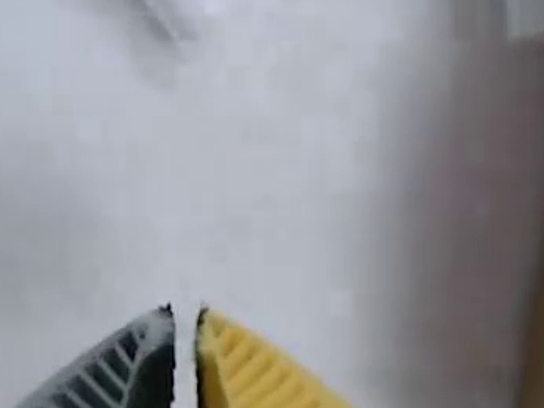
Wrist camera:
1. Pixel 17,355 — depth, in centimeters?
approximately 17 centimeters
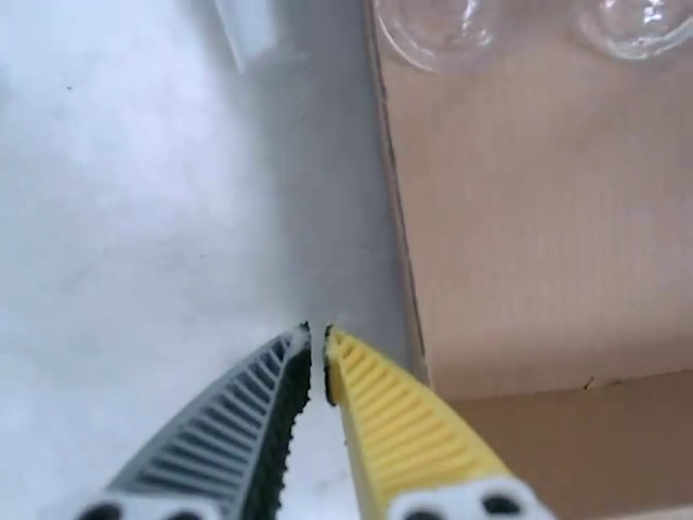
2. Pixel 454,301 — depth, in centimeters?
approximately 15 centimeters
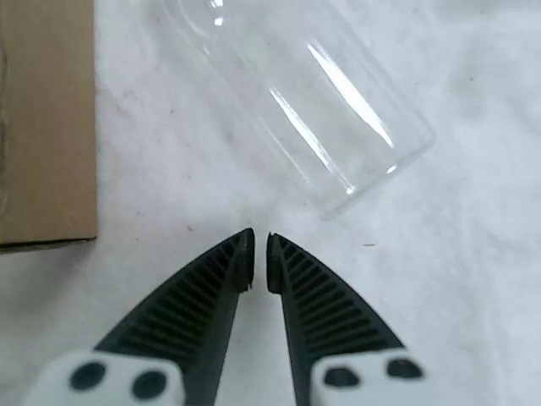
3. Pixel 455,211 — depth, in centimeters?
approximately 16 centimeters
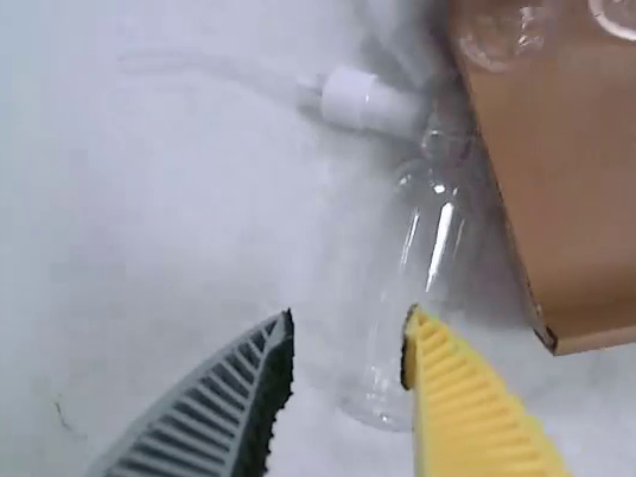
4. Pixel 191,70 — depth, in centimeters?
approximately 24 centimeters
